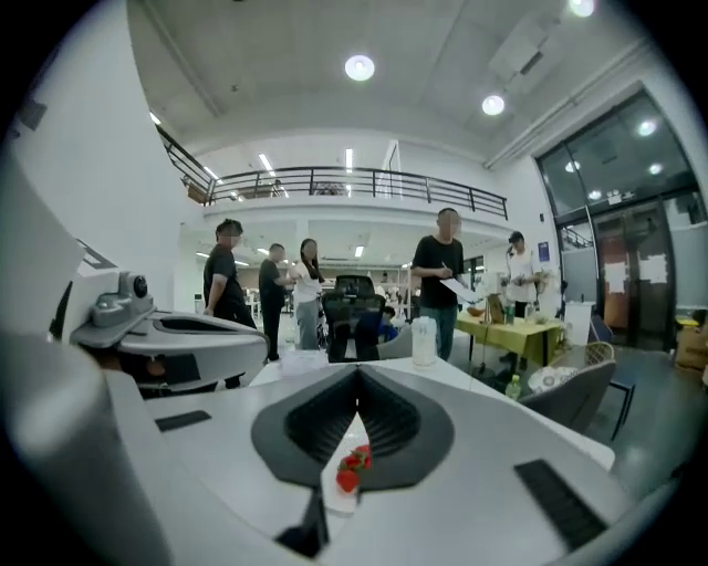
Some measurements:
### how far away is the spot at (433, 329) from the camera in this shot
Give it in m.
Depth: 0.561m.

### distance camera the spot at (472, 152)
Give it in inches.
About 141.6in from the camera.

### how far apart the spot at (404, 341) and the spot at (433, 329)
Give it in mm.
roughly 701mm

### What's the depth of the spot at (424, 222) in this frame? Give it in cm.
About 334.2cm from the camera.

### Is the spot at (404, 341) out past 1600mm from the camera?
no

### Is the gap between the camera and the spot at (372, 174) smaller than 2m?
no

